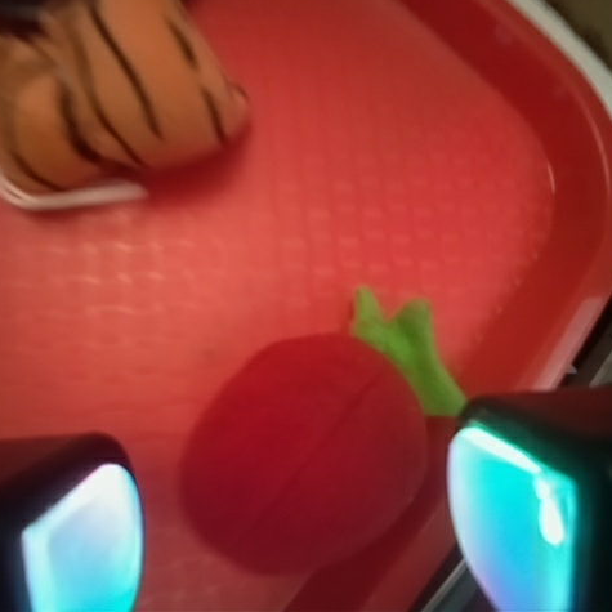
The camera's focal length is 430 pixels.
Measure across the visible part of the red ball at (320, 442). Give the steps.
True size ≈ 4.9 cm
Opposite edges: (215, 548), (395, 368)
Size in the image = √((395 − 215)² + (548 − 368)²) = 255 px
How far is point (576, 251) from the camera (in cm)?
12.6
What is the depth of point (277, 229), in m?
0.119
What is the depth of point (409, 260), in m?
0.125
